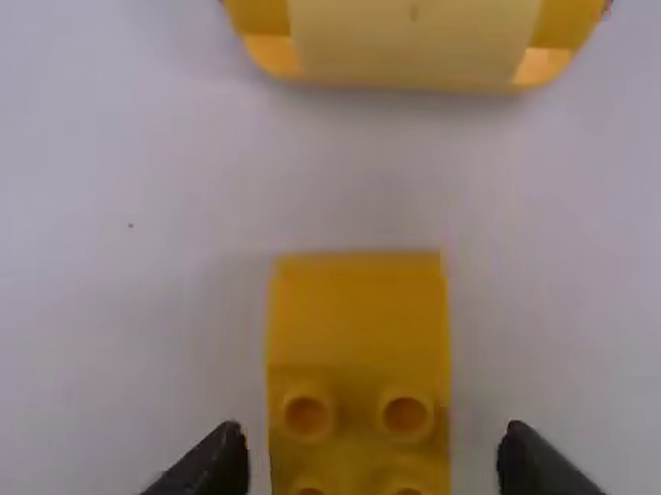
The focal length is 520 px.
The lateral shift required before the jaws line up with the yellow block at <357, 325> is 2 millimeters to the left.
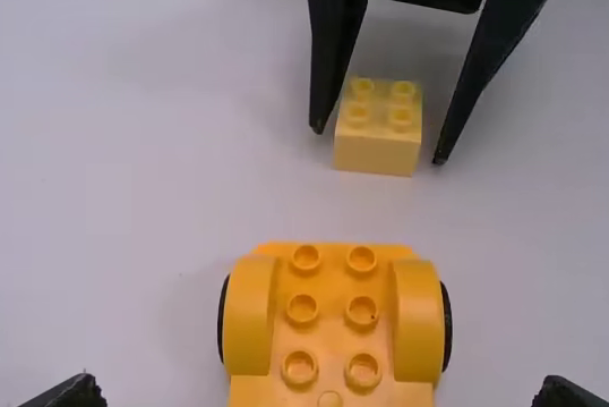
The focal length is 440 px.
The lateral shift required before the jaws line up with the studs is 4 millimeters to the left.
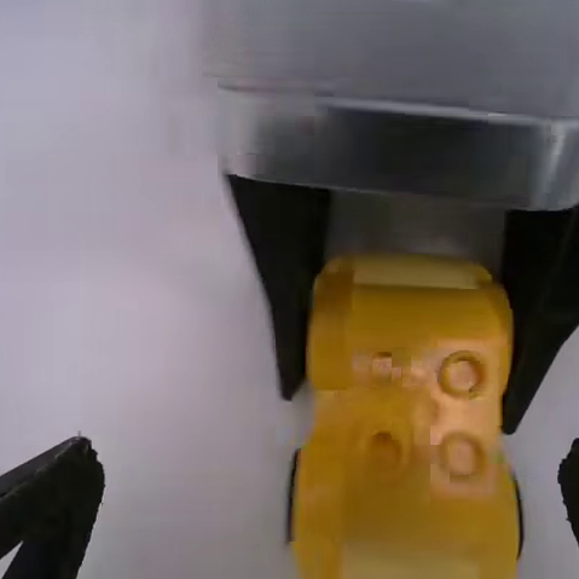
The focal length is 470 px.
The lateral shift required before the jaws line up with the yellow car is 22 millimeters to the right.
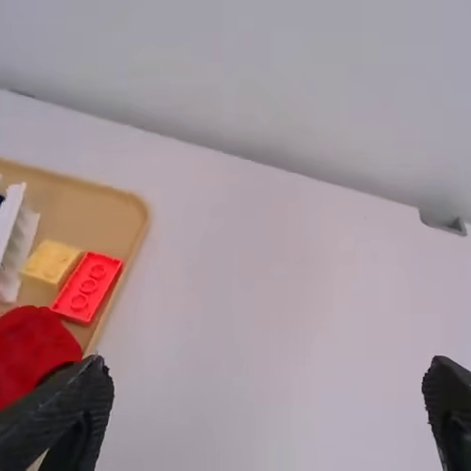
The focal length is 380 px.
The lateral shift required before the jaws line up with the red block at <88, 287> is 144 millimeters to the left.
